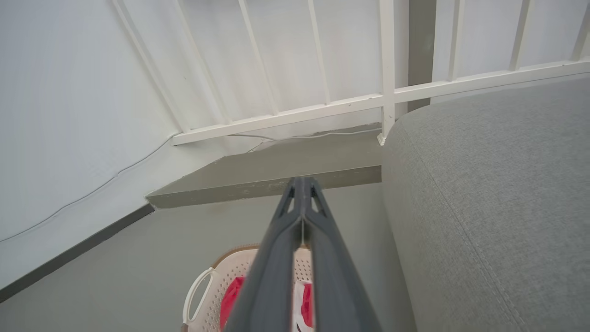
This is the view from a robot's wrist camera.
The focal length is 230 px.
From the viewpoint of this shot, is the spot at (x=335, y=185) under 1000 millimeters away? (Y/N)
Y
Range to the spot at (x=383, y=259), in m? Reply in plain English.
The spot at (x=383, y=259) appears at a camera distance of 0.552 meters.
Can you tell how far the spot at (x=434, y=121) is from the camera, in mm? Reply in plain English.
The spot at (x=434, y=121) is at a depth of 397 millimeters.
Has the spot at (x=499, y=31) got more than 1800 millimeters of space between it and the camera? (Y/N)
N
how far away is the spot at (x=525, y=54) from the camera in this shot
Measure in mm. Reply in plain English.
Measured from the camera, the spot at (x=525, y=54) is 676 millimeters away.
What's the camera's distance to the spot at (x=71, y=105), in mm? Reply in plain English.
The range from the camera to the spot at (x=71, y=105) is 715 millimeters.
